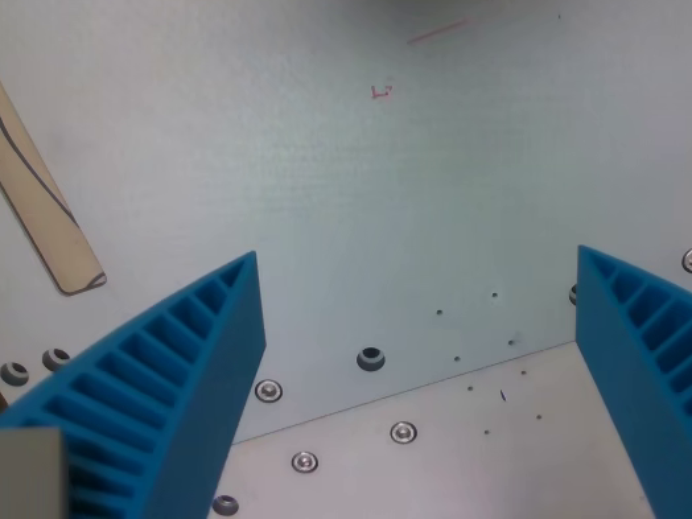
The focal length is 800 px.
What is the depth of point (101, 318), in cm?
36.5
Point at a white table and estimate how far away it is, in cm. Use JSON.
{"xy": [380, 190], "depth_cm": 34.3}
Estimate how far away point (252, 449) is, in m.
0.399
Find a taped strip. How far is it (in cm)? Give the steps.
Location: (37, 204)
Edges: (3, 191), (47, 167)
Size in the image = √((47 − 3)² + (191 − 167)²) = 50 px
Actual size ≈ 2.2 cm
Depth = focal length × actual size ÷ size in the image = 800 × 2.2 ÷ 50 = 35.2 cm
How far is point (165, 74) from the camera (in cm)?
32.0
